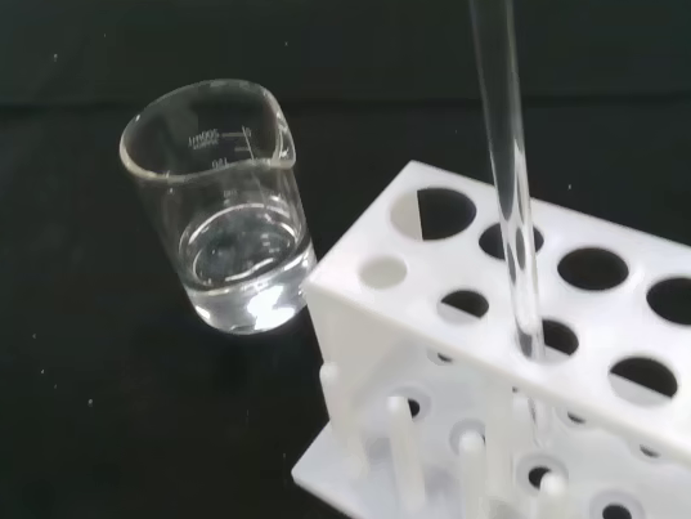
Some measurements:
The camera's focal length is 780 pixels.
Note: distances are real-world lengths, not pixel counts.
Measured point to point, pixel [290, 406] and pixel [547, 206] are 14 cm apart.
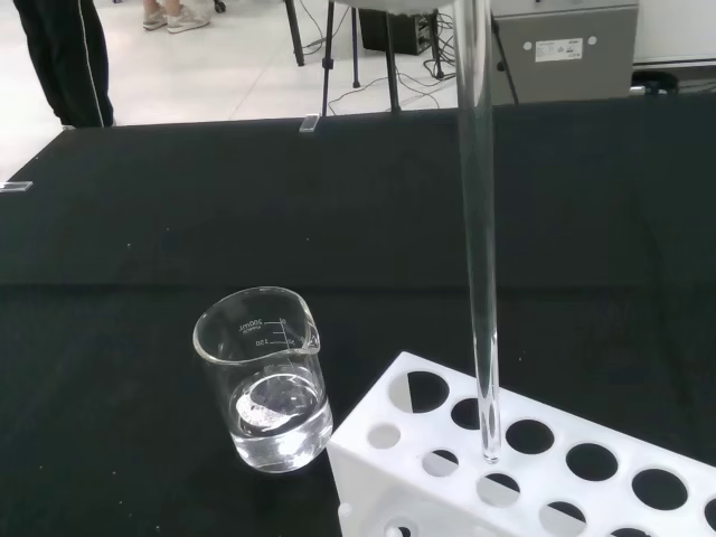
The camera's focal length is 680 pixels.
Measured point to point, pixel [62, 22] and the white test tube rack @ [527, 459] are 252 cm apart.
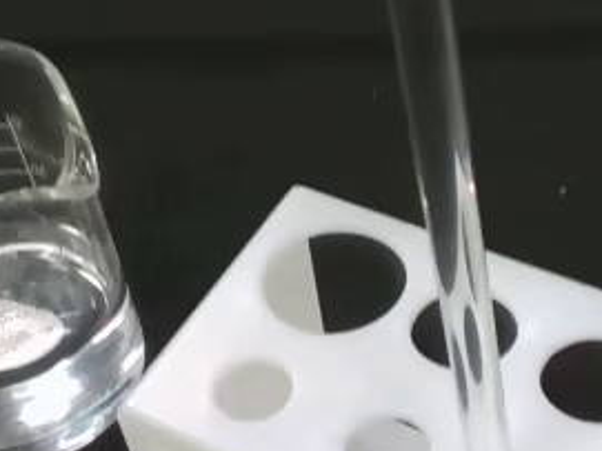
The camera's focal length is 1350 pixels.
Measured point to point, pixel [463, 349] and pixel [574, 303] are 7 cm apart.
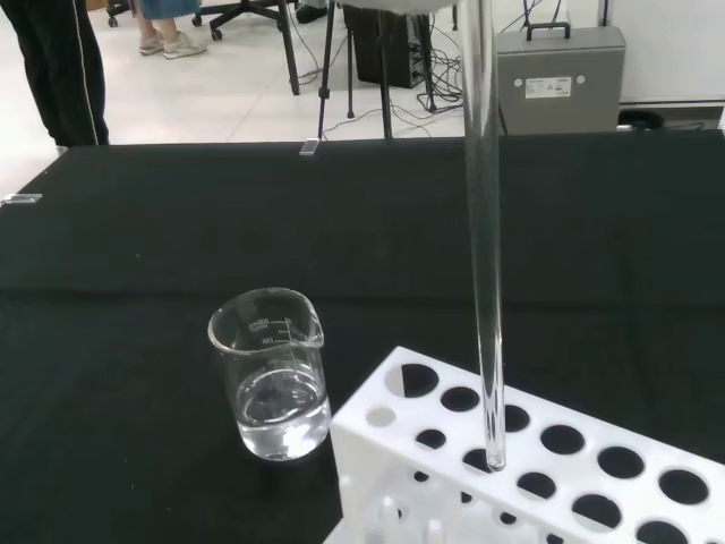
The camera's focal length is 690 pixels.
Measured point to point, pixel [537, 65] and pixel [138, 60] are 255 cm apart.
